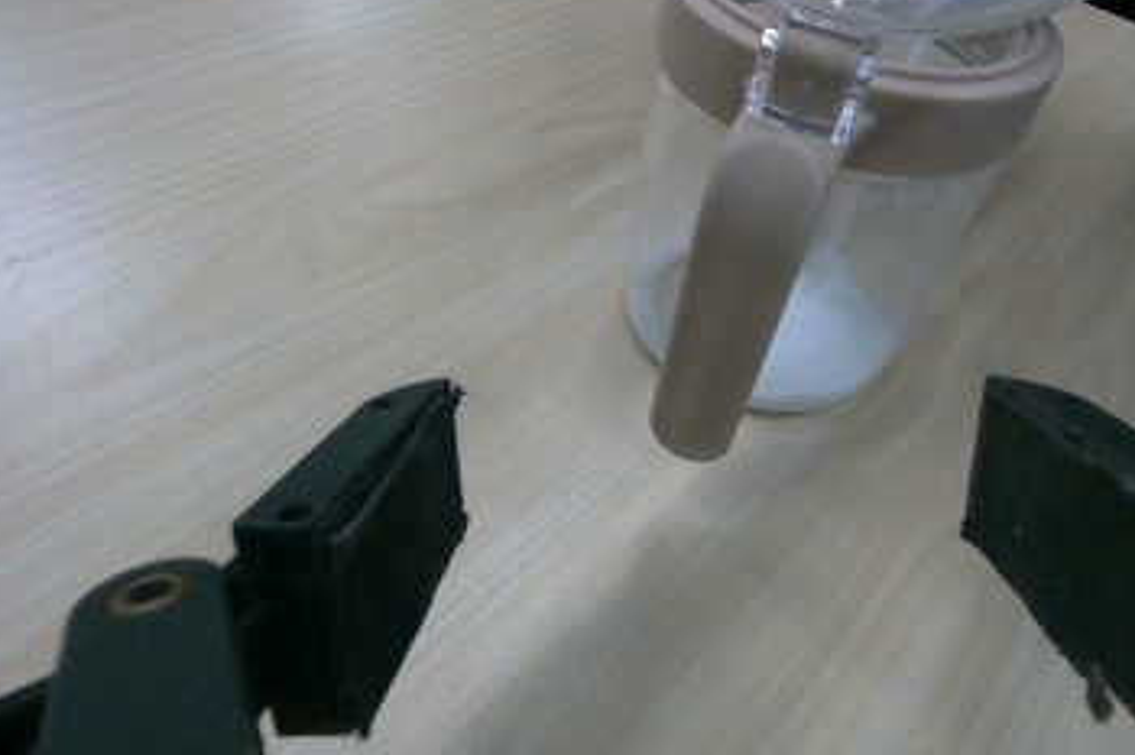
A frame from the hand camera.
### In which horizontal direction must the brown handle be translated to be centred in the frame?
left

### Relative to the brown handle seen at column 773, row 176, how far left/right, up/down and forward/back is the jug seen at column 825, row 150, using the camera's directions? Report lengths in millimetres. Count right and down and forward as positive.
+8, -4, +1

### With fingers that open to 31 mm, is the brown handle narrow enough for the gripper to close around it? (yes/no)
yes

